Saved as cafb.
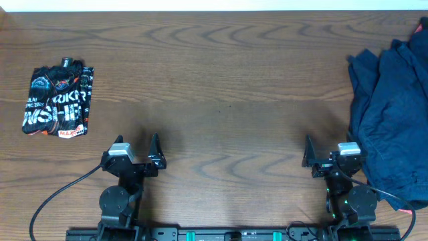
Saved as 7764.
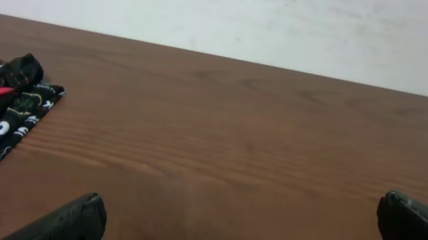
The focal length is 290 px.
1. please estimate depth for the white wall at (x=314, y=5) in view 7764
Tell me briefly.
Roughly 53.0 centimeters from the viewpoint.
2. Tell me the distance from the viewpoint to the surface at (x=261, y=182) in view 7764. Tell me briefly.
Maybe 33.7 centimeters.
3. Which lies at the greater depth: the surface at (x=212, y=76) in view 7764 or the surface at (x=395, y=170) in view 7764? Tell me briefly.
The surface at (x=212, y=76) in view 7764 is further away.
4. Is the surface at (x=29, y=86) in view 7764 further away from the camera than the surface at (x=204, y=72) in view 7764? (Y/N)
N.
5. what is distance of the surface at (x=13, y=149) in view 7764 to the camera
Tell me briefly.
Looks like 32.7 centimeters.
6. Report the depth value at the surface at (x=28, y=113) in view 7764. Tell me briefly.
It's 36.2 centimeters away.
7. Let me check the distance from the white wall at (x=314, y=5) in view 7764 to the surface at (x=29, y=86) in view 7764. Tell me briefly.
Best guess: 48.0 centimeters.
